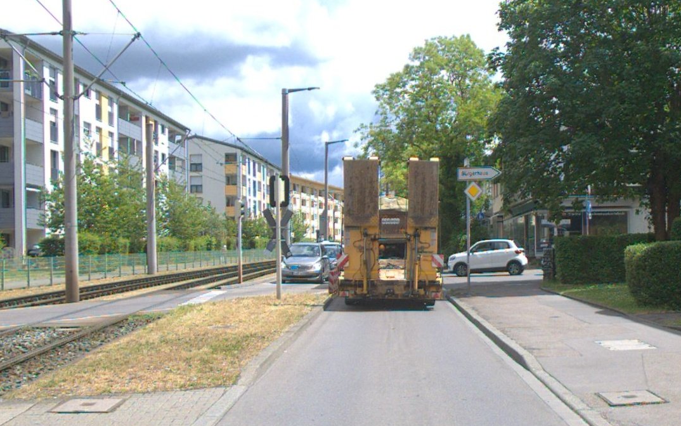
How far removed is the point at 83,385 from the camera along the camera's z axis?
35.2 ft

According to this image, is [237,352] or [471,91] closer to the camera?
[237,352]

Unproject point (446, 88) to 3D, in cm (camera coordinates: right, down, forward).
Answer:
(566, -627, 5435)

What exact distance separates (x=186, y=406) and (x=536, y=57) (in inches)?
921

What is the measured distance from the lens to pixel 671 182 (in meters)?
33.3

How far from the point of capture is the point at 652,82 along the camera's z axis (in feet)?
98.6

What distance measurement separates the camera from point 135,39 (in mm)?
28501

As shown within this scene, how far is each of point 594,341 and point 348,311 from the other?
9.96 meters

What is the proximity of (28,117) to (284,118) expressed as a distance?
22.0 metres

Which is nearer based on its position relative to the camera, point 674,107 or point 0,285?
point 674,107

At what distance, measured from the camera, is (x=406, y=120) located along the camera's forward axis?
61.4 metres

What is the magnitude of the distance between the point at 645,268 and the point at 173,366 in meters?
11.2

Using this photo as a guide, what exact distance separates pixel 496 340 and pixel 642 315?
12.7ft

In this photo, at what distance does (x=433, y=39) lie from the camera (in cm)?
5849

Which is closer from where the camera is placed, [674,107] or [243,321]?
[243,321]

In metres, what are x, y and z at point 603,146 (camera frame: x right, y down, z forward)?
(7.71, -1.87, 29.69)

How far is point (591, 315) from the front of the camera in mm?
19547

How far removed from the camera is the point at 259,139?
188ft

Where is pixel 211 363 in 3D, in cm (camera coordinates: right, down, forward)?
(-154, 172, 1234)

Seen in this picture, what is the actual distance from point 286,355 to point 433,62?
42964 millimetres

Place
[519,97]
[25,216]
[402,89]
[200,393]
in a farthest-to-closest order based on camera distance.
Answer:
1. [25,216]
2. [402,89]
3. [519,97]
4. [200,393]

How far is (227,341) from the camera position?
1535 centimetres

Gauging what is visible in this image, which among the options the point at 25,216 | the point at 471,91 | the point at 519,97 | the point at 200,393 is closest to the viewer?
the point at 200,393
